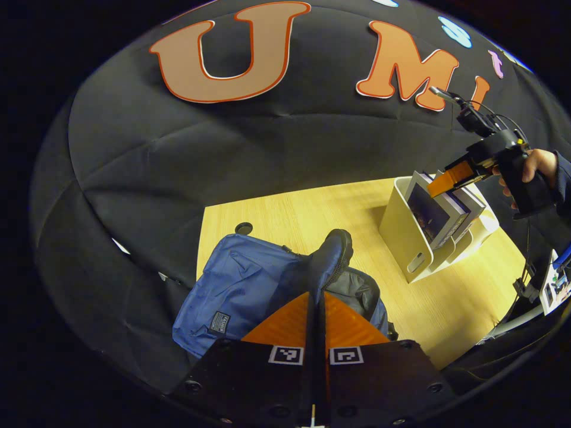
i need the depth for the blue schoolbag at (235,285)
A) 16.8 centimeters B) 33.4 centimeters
B) 33.4 centimeters

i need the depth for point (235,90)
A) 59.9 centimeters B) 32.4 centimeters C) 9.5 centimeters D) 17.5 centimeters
B) 32.4 centimeters

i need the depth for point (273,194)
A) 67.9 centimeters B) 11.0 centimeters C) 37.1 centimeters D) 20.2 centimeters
A) 67.9 centimeters

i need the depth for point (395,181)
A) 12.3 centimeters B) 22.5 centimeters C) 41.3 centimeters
C) 41.3 centimeters

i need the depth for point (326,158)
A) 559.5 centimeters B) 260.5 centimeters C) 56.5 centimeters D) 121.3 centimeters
C) 56.5 centimeters

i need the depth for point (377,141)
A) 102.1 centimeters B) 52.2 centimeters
B) 52.2 centimeters

